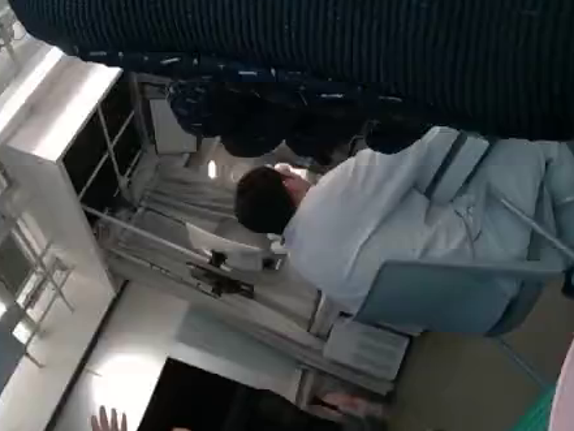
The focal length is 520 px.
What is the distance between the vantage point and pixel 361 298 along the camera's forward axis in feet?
4.061

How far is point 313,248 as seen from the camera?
1254 millimetres

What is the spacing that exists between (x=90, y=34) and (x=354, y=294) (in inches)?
46.87

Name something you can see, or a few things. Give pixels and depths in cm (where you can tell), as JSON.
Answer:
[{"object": "seated person", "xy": [359, 222]}, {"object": "glove", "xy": [383, 12], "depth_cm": 7.3}]

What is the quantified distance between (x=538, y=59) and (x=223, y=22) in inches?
1.74

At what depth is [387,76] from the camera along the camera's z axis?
0.249 feet

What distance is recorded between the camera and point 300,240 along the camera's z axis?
1.278 metres

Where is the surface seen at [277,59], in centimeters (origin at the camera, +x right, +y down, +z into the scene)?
(-0.1, -2.4, 7.9)

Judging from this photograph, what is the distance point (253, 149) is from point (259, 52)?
0.167 ft

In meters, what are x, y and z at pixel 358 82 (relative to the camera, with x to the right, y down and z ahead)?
(0.011, -0.020, 0.078)

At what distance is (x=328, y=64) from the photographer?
77mm

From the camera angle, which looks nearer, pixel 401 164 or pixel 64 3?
pixel 64 3

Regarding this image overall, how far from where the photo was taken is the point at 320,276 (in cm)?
127.0

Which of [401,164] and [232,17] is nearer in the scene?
[232,17]

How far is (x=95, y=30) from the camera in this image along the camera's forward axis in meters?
0.086

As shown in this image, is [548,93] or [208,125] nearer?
[548,93]

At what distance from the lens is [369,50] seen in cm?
7.5

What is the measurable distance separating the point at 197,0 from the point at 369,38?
0.027 metres
